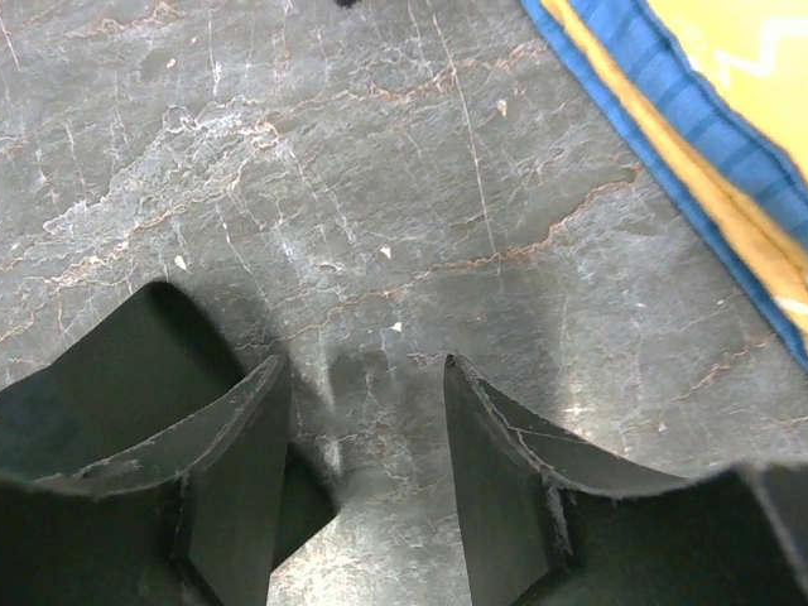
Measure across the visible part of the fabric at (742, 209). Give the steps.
Physical span ≈ 2.9 cm
Edges: (706, 238), (796, 167)
Span in the image = √((796 - 706)² + (238 - 167)²) = 115 px
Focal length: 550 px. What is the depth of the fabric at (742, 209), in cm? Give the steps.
Depth = focal length · physical span / span in the image = 550 · 2.9 / 115 = 13.9 cm
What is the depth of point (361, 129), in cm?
18.0
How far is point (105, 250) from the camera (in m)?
0.20
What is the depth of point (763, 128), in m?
0.13
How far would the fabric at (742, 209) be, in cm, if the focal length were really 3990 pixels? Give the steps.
Depth = focal length · physical span / span in the image = 3990 · 2.9 / 115 = 100.6 cm
